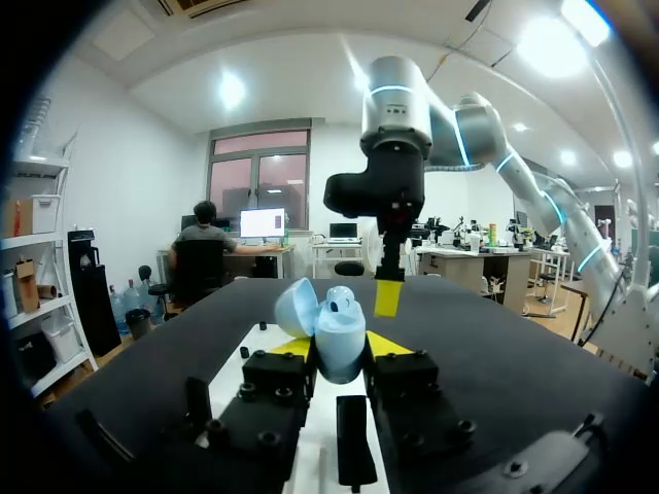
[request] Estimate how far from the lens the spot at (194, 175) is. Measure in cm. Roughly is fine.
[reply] Roughly 257 centimeters.
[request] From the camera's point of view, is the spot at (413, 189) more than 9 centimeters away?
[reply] Yep.
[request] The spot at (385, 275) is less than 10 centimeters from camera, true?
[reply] Nope.
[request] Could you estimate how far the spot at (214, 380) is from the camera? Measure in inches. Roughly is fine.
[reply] Roughly 7 inches.
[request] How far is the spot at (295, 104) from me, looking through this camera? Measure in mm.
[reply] Roughly 2213 millimeters.
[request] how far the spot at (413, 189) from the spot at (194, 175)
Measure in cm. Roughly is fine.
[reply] Roughly 343 centimeters.
